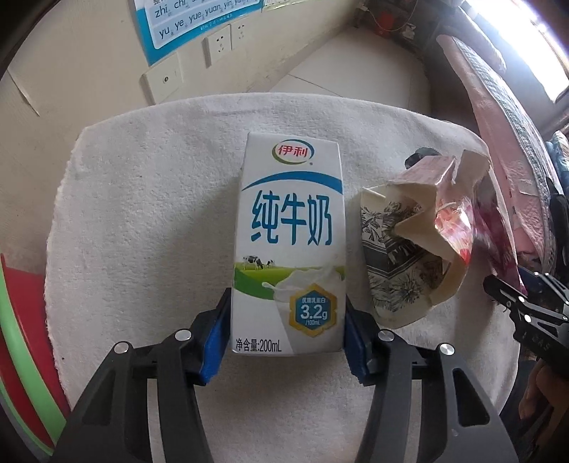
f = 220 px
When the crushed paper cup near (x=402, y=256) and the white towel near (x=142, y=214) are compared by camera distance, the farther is the white towel.
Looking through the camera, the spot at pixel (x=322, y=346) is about nine centimetres away.
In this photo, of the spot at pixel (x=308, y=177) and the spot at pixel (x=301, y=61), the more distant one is the spot at pixel (x=301, y=61).
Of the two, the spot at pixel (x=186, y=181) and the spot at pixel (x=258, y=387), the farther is the spot at pixel (x=186, y=181).
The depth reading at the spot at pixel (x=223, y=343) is nine centimetres.
